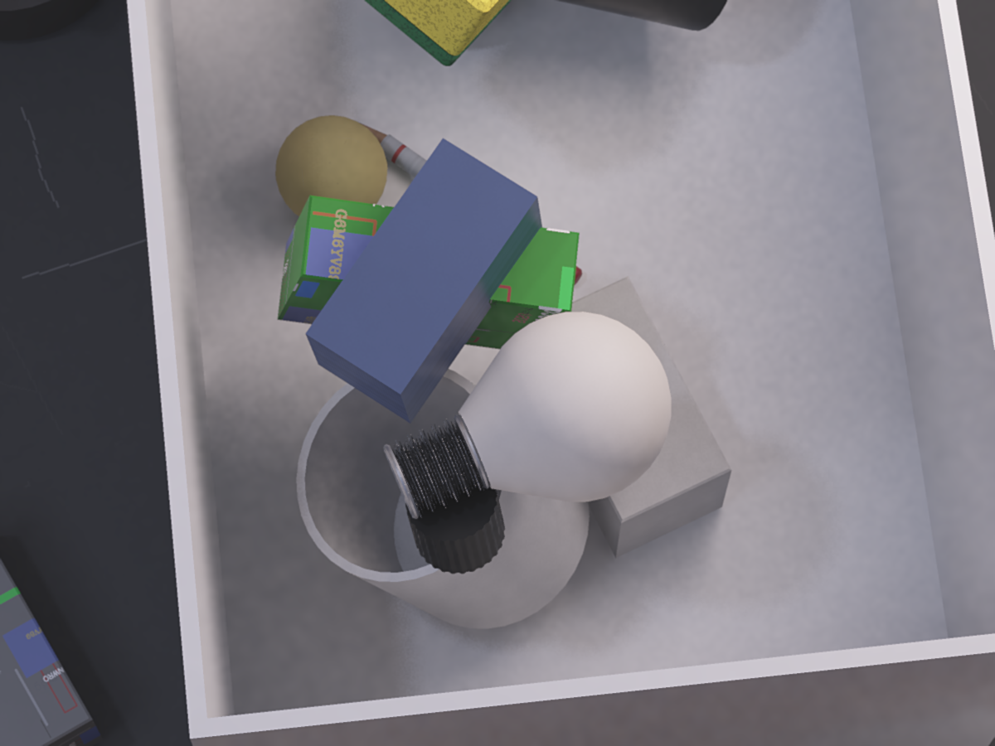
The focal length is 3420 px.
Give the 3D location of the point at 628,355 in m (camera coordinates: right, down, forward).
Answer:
(0.040, -0.005, 1.045)

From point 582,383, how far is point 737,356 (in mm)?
194

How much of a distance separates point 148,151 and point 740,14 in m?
0.286

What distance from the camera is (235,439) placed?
120.9 cm

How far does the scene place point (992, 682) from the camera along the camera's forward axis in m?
1.060

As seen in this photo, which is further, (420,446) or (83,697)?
(83,697)

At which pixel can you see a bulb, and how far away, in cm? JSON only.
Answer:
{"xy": [549, 418], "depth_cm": 103.6}

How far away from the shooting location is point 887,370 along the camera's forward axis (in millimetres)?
1218

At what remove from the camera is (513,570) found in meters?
1.128

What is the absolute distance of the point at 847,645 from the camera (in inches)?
46.78

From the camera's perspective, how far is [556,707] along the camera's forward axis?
3.357 ft

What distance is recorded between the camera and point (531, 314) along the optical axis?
3.621 feet

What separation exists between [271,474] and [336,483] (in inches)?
2.61

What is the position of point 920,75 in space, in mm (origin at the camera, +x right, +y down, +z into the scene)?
(139, -98, 1126)

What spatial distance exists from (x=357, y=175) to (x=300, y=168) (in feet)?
0.066

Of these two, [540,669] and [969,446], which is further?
[540,669]

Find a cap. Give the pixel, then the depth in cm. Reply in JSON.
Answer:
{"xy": [459, 530], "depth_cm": 106.5}

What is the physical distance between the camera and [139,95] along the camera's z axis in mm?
1069
